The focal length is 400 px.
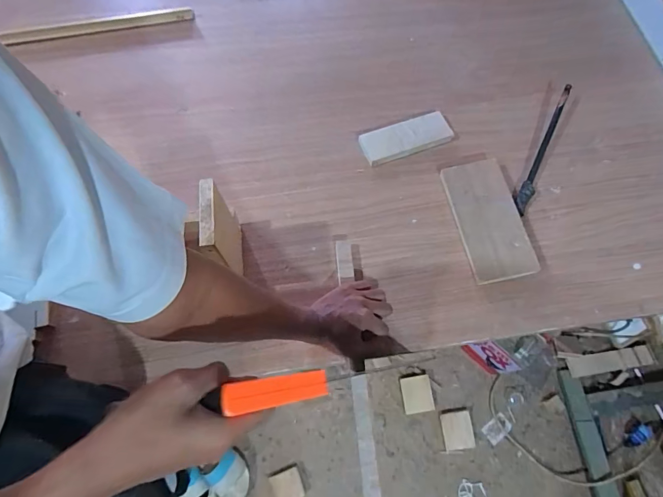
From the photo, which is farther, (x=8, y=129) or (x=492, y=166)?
(x=492, y=166)

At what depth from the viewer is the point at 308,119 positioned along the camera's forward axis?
74.6cm

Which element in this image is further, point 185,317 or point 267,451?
point 267,451

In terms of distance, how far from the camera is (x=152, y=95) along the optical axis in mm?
760

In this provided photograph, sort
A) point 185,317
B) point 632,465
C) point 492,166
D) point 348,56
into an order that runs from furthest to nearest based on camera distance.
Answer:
point 632,465
point 348,56
point 492,166
point 185,317

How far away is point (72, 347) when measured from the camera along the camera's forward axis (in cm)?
58.5

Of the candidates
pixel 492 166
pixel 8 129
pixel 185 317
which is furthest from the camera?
pixel 492 166

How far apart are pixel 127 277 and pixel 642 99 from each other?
95.1 centimetres

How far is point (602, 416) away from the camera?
1202 mm

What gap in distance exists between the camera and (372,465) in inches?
20.24

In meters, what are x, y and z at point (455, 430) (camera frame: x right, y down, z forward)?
(0.375, 0.553, 1.208)

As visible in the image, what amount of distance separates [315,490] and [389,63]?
1134 millimetres

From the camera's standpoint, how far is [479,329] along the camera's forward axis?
59.5 cm

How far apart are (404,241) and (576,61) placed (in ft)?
1.82

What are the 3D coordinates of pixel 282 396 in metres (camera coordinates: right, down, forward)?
(-0.039, 0.119, 0.323)

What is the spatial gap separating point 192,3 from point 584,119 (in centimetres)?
81.2

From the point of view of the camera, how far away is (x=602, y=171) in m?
0.70

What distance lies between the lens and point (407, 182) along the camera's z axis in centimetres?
69.4

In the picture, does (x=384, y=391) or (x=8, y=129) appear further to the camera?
(x=384, y=391)

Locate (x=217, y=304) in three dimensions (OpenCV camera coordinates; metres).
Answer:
(-0.100, 0.049, 0.355)

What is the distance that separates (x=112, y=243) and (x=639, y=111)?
3.040 feet

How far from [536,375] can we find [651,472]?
0.39m

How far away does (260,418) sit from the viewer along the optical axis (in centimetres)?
31.6
